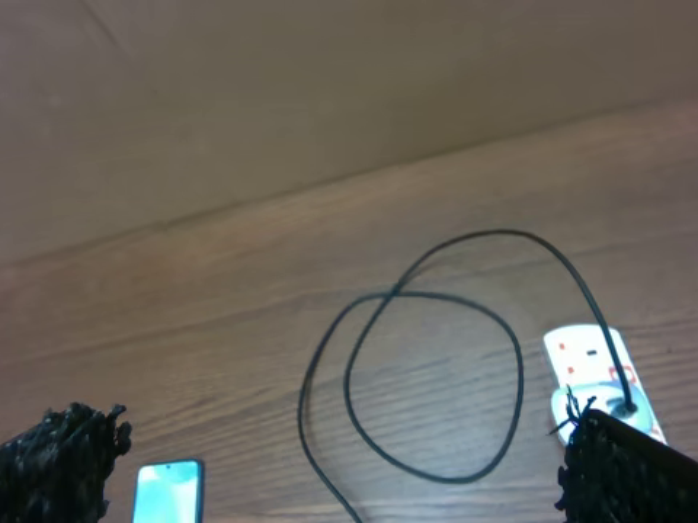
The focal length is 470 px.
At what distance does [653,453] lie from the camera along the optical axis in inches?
2.89

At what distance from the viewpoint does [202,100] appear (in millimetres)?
496

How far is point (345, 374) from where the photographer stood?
497 millimetres

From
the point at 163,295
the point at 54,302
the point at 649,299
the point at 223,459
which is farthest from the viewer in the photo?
the point at 54,302

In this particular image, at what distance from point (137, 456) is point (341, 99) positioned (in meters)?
0.453

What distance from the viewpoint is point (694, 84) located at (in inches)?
21.11

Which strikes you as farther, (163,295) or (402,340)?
(163,295)

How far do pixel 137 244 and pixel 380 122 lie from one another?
38.3cm

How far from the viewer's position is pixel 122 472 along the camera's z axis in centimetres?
51.4

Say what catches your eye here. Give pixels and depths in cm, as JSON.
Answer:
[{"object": "strip", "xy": [586, 356], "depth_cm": 41.9}]

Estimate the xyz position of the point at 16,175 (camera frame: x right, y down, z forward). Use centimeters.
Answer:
(-40.2, -10.5, 56.2)

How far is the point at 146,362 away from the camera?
57.1 cm

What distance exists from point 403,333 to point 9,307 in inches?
22.85

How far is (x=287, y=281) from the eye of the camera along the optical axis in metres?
0.571

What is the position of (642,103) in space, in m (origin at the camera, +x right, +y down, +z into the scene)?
(0.344, -0.185, 0.551)

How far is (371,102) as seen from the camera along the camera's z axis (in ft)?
1.698

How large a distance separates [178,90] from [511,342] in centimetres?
42.3

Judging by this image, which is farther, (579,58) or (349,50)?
(579,58)
